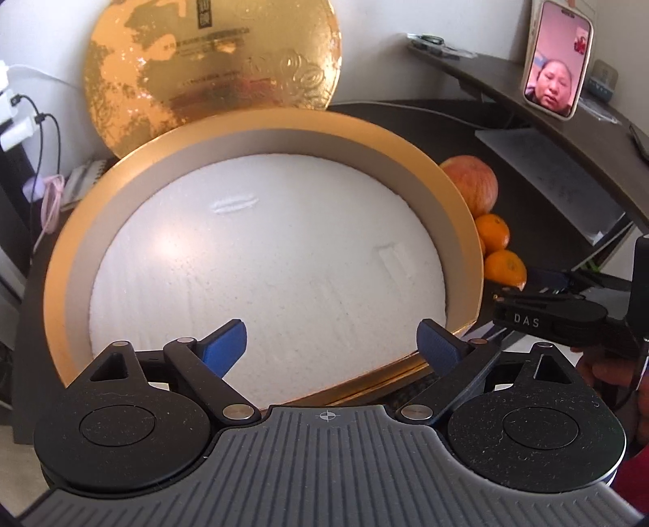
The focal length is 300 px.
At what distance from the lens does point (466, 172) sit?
0.30 m

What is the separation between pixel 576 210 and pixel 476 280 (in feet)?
1.20

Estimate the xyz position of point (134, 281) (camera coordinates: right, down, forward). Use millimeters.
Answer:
(-192, 25, 249)

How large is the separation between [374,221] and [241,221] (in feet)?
0.45

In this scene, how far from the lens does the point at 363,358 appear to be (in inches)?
8.71

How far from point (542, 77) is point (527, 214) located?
19.5 cm

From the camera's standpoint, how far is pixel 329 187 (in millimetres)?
340

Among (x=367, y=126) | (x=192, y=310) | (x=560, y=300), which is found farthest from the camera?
(x=367, y=126)

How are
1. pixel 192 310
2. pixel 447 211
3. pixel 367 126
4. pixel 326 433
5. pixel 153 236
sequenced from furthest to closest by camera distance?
pixel 367 126 → pixel 153 236 → pixel 447 211 → pixel 192 310 → pixel 326 433

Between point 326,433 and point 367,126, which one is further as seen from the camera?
point 367,126

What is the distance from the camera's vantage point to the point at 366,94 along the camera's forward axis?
540 mm

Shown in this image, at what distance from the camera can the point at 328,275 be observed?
0.879 ft

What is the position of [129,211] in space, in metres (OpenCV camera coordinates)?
(-0.239, -0.053, 0.298)

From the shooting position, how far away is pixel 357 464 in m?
0.05

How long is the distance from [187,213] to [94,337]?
168 millimetres

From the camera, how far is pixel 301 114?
33.8cm

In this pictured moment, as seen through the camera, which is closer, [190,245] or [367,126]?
[190,245]

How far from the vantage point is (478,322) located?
25.9cm

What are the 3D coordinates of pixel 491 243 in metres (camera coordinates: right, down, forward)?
(0.168, -0.014, 0.289)

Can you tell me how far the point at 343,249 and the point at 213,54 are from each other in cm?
30.3

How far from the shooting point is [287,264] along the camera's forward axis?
273 millimetres

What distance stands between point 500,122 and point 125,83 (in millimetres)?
671

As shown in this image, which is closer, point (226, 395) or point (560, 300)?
point (226, 395)
